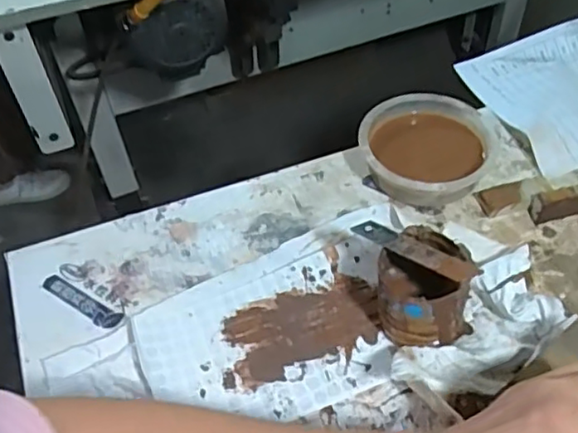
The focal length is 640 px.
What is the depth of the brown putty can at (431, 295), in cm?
48.4
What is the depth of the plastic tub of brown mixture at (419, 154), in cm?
61.2
